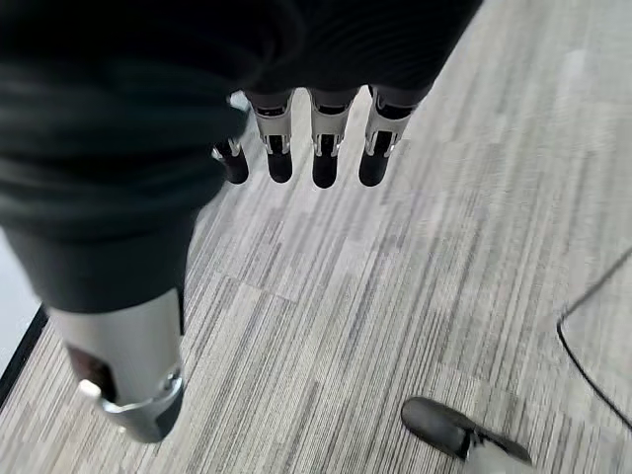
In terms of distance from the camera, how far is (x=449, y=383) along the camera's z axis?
1.740 feet

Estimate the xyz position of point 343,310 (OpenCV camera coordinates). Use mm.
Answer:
(87, 121, 642)

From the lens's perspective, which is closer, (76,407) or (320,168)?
(320,168)

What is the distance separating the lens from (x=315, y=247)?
719mm

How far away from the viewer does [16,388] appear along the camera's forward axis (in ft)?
3.36

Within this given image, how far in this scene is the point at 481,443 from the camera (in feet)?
1.46

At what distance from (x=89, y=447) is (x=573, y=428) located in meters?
1.04

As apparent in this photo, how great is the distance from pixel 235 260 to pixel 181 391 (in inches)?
29.26

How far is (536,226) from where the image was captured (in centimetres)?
55.7

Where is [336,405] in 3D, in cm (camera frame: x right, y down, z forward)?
(6.6, 28.9, 58.8)

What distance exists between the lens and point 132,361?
0.221 ft

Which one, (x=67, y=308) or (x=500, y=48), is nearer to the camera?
(x=67, y=308)

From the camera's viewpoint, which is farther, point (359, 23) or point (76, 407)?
point (76, 407)

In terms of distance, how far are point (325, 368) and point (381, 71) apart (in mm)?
605

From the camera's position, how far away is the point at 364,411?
56.5 cm

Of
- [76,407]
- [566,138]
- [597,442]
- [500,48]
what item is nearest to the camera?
[597,442]

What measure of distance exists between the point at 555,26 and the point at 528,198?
16.79 inches

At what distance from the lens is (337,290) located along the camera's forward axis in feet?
2.17

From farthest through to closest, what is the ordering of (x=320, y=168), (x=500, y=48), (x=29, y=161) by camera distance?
1. (x=500, y=48)
2. (x=320, y=168)
3. (x=29, y=161)

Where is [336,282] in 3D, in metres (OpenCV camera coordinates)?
(0.075, 0.067, 0.668)

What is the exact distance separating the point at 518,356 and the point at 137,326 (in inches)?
24.02

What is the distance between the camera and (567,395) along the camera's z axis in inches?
18.49

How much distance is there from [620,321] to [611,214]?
0.18m
